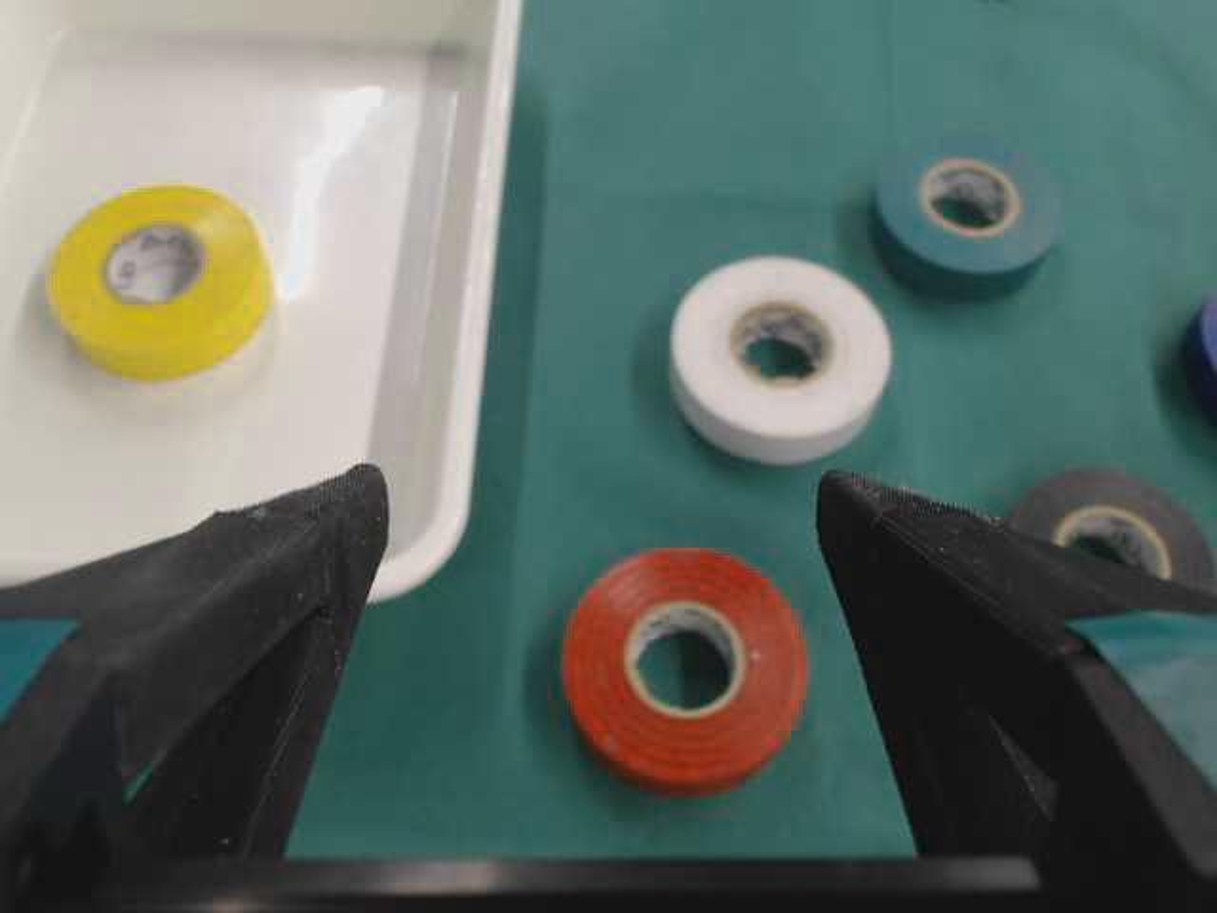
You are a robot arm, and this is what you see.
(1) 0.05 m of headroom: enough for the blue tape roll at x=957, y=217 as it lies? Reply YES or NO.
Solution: YES
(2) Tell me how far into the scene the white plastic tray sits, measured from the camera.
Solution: About 0.488 m
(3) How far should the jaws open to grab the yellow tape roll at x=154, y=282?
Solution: About 0.072 m
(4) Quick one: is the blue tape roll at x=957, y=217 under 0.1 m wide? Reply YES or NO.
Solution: YES
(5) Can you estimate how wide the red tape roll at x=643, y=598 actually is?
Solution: About 0.074 m
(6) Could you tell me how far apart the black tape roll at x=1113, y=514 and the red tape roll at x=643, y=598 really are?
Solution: About 0.156 m
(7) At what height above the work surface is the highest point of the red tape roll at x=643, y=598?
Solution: About 0.022 m
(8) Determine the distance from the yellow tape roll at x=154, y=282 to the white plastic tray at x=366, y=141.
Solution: About 0.105 m
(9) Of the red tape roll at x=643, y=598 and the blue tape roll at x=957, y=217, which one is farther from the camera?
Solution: The blue tape roll
